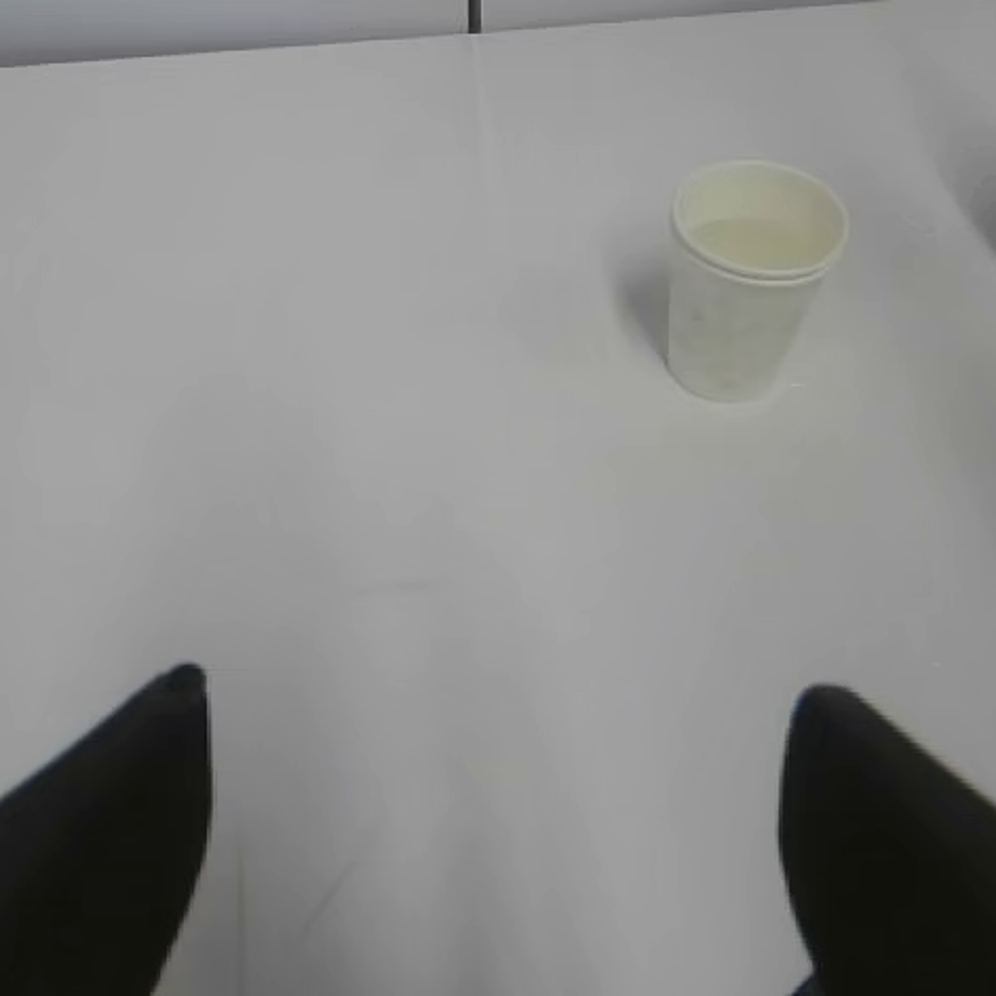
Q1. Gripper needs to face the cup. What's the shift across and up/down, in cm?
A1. 10.9 right; 1.0 up

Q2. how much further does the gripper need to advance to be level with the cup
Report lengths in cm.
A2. 34.4

